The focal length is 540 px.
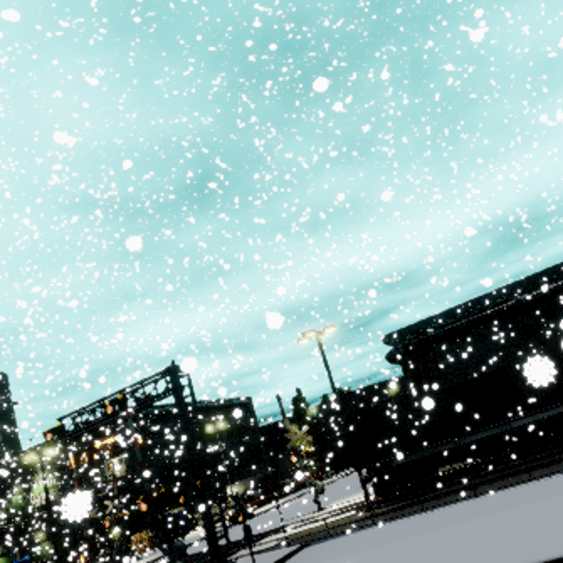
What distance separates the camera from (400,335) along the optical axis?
4327 centimetres

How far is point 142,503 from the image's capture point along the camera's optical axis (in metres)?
23.1

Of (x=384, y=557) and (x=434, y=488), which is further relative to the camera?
(x=434, y=488)

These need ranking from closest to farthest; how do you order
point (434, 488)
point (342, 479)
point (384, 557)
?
point (384, 557)
point (434, 488)
point (342, 479)

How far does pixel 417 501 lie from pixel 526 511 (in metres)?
8.02

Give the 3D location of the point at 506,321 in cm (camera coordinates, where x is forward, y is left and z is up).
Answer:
(3986, -1779, -328)

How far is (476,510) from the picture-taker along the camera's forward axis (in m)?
16.3

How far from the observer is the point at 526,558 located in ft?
29.9

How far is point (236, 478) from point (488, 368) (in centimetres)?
4386

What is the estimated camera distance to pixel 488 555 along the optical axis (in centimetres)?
1035

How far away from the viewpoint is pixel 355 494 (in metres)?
34.8

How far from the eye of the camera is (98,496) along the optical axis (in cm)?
6034

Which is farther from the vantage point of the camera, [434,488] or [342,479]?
[342,479]

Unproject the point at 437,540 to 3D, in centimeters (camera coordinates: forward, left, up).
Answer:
(1334, -411, -675)

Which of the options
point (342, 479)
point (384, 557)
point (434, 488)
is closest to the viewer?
point (384, 557)

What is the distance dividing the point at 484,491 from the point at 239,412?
13.3 m

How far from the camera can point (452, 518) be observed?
646 inches

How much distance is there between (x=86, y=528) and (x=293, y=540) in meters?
22.7

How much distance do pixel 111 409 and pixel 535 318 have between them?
2989 centimetres

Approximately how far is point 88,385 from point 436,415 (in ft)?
51.5

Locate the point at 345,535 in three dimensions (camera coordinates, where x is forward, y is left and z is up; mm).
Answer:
(20746, -2642, -10029)

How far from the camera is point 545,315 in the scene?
38103mm
